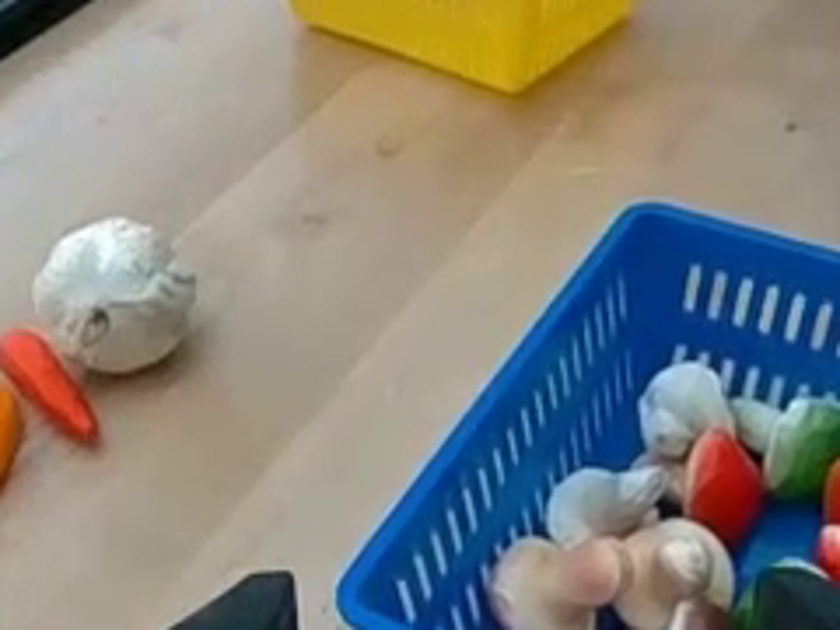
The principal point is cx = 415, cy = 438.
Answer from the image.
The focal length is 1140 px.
Query: how far is the garlic bulb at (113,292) from the camera along each axis (x forward, y right, z up)? give three numbers in cm.
Result: (33.1, -8.8, 4.3)
Query: Where would the mushroom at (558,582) be in the camera's coordinate system (x forward, y right, z up)? Give x, y, z in cm.
Result: (25.9, 3.3, -3.3)
